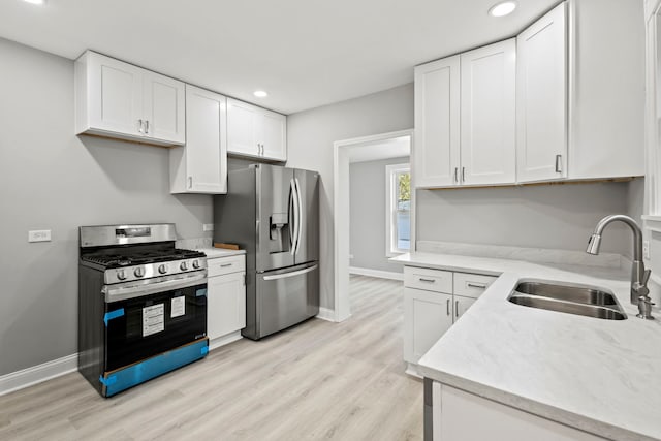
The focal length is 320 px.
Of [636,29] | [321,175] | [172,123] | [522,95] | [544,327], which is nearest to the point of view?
[544,327]

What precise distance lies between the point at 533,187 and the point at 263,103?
2.97 meters

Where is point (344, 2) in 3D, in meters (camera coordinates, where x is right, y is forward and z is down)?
(0.09, 2.03, -1.39)

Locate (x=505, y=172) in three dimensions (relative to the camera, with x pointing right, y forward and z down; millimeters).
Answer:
(1332, 2412, -361)

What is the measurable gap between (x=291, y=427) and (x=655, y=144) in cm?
237

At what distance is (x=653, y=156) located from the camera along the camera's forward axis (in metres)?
1.37

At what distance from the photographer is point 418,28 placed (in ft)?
7.55

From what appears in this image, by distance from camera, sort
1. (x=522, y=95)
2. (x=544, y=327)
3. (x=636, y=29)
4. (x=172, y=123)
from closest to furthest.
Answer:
(x=544, y=327)
(x=636, y=29)
(x=522, y=95)
(x=172, y=123)

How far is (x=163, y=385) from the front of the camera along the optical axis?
2434 millimetres

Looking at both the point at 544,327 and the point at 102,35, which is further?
the point at 102,35

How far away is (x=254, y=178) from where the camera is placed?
3250 mm

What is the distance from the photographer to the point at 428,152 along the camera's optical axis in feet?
9.12

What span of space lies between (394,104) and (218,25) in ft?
6.04

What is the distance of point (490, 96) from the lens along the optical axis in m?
2.47

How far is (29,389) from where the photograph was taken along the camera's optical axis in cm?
240

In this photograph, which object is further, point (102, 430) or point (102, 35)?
point (102, 35)

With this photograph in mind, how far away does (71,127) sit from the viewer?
8.83ft

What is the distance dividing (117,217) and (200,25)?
1863mm

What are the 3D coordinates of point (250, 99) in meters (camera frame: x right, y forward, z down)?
(-0.93, 3.68, -1.40)

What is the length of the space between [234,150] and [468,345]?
130 inches

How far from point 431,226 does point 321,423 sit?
75.1 inches

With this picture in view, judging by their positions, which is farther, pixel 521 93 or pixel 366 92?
pixel 366 92

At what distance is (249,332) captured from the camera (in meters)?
3.33
